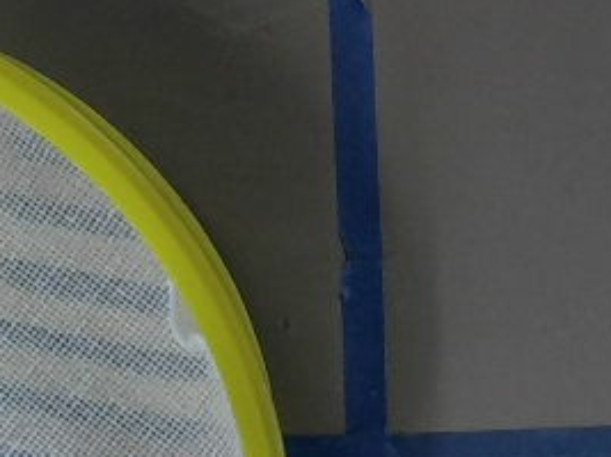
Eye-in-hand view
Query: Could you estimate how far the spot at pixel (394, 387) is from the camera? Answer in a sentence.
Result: From the lens, the spot at pixel (394, 387) is about 25.8 cm away.
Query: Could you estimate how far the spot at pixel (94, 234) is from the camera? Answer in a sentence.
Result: From the lens, the spot at pixel (94, 234) is about 22.3 cm away.
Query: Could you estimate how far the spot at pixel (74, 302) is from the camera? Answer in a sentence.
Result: From the lens, the spot at pixel (74, 302) is about 22.5 cm away.
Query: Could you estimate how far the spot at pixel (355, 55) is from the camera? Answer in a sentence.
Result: From the lens, the spot at pixel (355, 55) is about 25.3 cm away.
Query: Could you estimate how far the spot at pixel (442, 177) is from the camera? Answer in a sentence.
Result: From the lens, the spot at pixel (442, 177) is about 25.6 cm away.
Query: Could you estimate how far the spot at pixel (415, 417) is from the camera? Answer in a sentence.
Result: From the lens, the spot at pixel (415, 417) is about 25.9 cm away.
